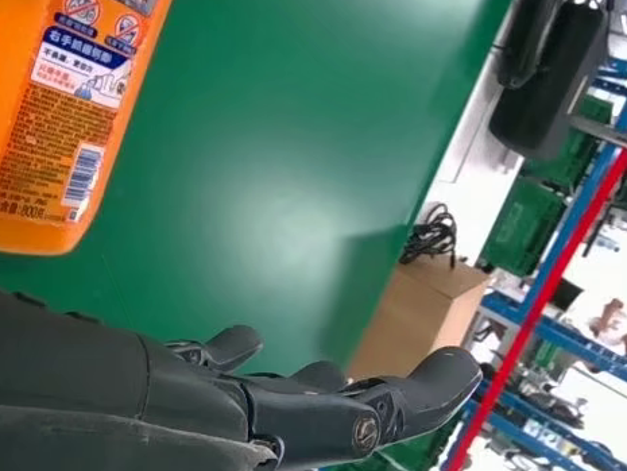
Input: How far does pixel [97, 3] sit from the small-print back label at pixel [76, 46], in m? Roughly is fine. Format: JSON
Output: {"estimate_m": 0.02}
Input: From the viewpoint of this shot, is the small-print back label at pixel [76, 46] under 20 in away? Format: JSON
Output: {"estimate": true}
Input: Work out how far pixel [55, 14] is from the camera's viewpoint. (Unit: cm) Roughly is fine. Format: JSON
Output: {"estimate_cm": 24}
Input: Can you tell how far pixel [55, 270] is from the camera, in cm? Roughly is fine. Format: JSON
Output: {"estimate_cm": 39}
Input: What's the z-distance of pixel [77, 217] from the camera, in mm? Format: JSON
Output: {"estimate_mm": 292}
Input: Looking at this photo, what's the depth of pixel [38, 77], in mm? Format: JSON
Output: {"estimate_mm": 247}
